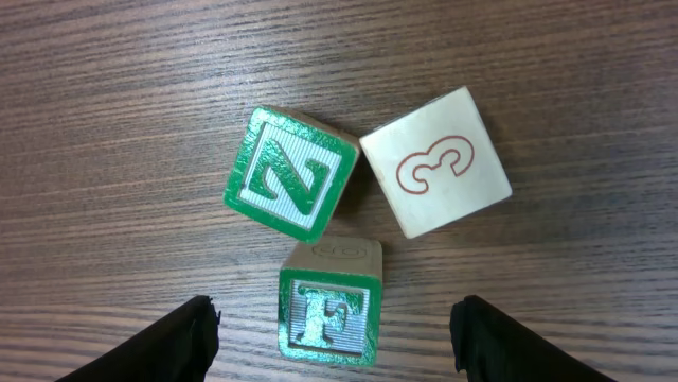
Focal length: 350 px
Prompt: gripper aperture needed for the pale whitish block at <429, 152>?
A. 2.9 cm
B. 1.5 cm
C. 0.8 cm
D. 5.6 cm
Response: A

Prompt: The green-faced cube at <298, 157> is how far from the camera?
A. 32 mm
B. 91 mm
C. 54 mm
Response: B

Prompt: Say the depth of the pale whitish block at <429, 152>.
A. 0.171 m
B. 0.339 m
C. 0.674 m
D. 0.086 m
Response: D

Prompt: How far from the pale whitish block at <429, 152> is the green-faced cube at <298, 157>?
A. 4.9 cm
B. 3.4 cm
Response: B

